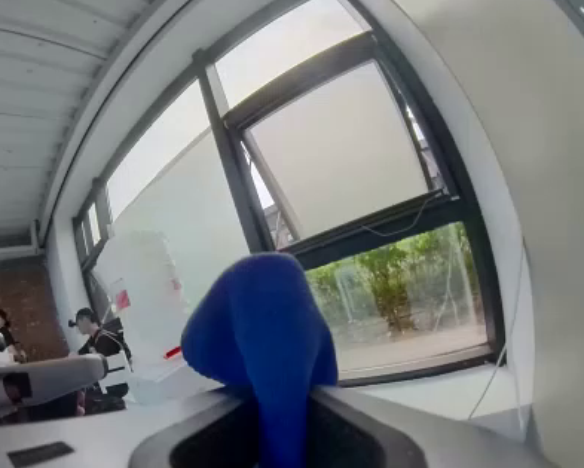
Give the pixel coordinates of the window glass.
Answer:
(357, 176)

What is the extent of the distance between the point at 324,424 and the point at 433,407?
3.062 ft

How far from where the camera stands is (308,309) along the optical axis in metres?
0.10

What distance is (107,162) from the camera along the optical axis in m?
1.85

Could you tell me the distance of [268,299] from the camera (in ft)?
0.32

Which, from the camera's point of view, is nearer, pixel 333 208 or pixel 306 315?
pixel 306 315

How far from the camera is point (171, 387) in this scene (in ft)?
1.77

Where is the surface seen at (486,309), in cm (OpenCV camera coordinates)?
(82.0, 28.3, 73.5)

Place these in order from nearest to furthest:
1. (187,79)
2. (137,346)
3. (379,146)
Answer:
(137,346) → (379,146) → (187,79)

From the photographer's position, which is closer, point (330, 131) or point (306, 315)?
point (306, 315)

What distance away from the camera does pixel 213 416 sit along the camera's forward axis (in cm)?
5.7

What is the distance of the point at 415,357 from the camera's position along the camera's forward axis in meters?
0.92

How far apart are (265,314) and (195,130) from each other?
162.1cm

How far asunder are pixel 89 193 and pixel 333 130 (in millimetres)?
2622

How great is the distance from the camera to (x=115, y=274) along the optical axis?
0.64 metres

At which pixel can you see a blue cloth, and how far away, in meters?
[260, 339], 0.088 meters

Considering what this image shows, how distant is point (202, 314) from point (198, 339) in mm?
13

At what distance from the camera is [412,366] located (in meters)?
0.84

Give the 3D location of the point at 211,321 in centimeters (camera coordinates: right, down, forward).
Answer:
(-4.0, 4.2, 10.0)
